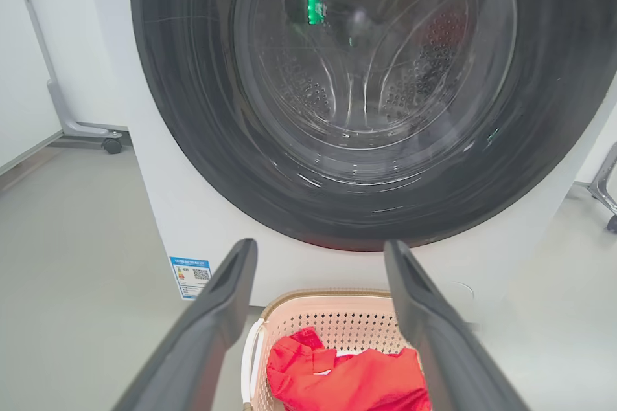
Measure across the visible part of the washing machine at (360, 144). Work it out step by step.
Real size ~ 56.1 cm
Endpoints: (133, 144), (592, 144)
Size in pixels = 592 - 133 = 459 px
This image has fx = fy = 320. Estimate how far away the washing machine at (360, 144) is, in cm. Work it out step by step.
Distance from the camera = focal length * real size / size in pixels = 320 * 56.1 / 459 = 39.1 cm
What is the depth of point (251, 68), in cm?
36.2
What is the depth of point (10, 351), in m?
0.49
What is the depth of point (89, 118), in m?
0.92
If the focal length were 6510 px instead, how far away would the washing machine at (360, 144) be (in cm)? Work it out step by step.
Distance from the camera = focal length * real size / size in pixels = 6510 * 56.1 / 459 = 795.7 cm
